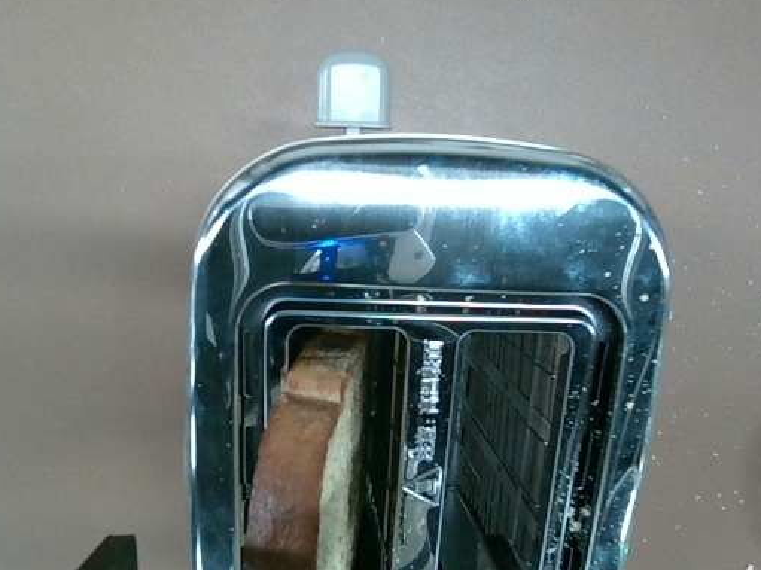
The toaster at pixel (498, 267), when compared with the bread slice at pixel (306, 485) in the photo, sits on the right.
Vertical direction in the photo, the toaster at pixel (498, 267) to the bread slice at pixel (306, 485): down.
